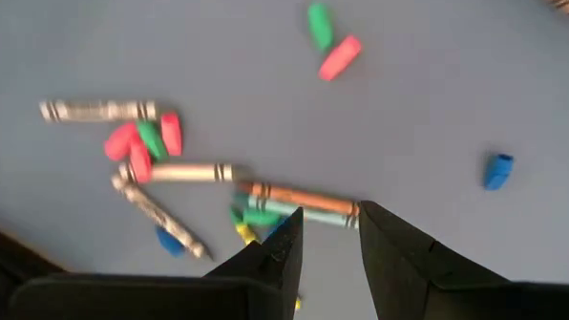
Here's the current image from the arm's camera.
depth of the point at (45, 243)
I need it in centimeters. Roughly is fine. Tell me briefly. About 24 cm.
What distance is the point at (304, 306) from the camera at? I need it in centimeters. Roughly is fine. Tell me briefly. About 23 cm.
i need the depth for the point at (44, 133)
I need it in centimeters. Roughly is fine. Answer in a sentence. It's 22 cm away.
